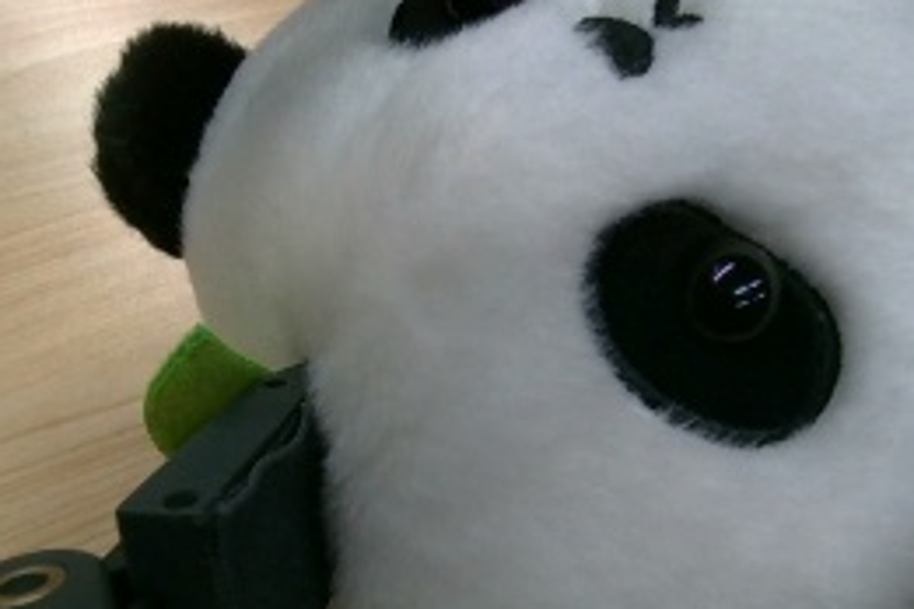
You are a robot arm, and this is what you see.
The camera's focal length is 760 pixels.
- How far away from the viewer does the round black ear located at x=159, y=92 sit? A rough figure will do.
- 0.11 m
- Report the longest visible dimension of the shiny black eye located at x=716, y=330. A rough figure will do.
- 0.03 m
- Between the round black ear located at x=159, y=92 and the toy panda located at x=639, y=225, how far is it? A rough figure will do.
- 0.08 m
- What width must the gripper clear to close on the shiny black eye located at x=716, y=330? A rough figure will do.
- 0.02 m
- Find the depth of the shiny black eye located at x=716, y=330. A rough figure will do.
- 0.07 m
